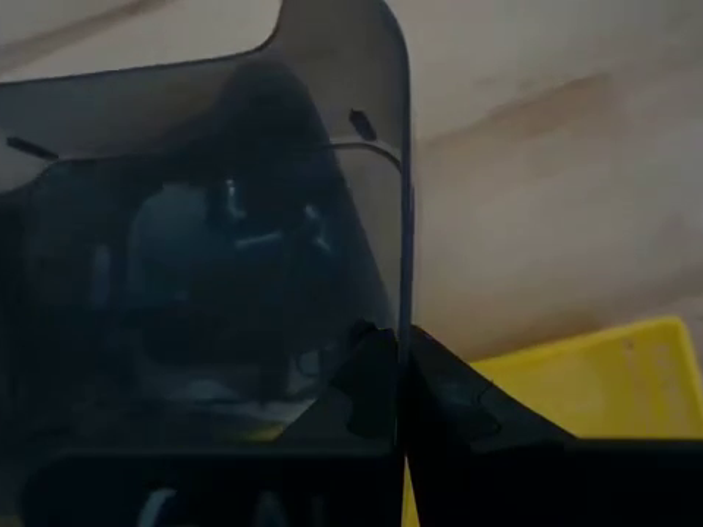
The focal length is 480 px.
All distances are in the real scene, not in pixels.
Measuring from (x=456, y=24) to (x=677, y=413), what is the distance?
0.248 m

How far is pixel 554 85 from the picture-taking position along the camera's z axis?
27.6cm

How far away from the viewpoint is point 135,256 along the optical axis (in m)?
0.300

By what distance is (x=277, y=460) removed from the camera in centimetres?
3.4

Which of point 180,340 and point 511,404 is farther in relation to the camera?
point 180,340

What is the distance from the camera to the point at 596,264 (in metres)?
0.278

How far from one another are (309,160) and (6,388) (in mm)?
243

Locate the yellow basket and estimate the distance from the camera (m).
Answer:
(588,388), 0.280 m

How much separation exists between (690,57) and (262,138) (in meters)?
0.257

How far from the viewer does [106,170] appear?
12.05 inches

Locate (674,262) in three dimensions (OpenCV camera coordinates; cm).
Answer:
(19.0, 0.0, 27.4)

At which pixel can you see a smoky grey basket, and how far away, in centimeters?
[177,251], 29.7 centimeters

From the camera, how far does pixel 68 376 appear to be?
300 mm

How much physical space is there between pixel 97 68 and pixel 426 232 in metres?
0.231

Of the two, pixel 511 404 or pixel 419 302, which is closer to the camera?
pixel 511 404

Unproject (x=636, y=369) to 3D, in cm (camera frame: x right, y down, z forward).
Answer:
(16.4, 6.1, 26.8)

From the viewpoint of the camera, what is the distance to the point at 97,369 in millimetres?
299

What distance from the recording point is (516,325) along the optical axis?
0.283 meters

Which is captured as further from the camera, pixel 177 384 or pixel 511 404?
pixel 177 384
